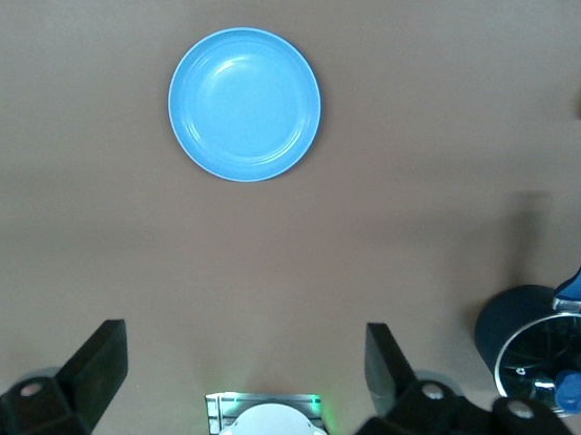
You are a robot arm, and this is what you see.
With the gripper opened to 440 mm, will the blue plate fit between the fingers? Yes.
